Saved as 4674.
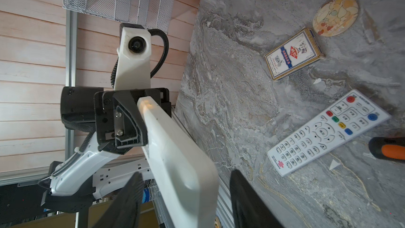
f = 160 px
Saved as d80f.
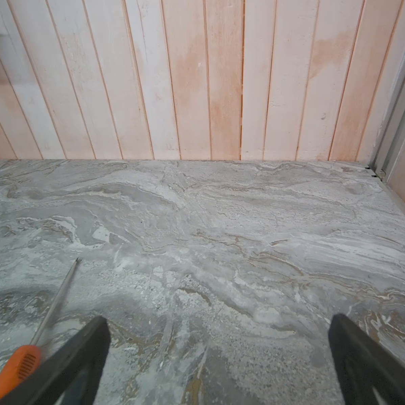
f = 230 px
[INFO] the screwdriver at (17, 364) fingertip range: 18.4 cm
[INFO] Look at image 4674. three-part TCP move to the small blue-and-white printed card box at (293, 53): 21.3 cm right / 1.2 cm up / 23.4 cm forward
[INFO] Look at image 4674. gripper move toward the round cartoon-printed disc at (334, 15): 25.3 cm right / 7.5 cm up / 22.0 cm forward
